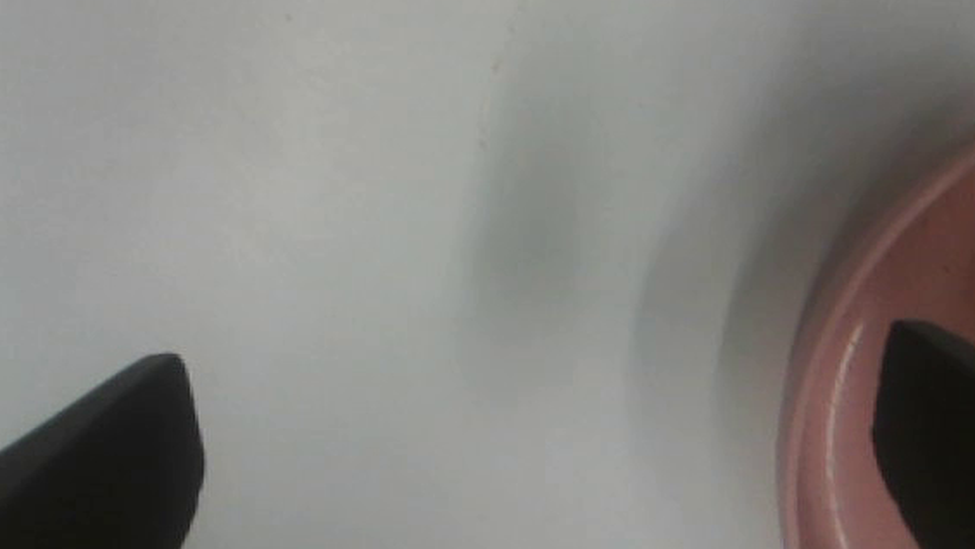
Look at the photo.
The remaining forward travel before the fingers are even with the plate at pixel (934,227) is 10.9 cm.
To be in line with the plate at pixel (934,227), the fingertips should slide 11.4 cm right.
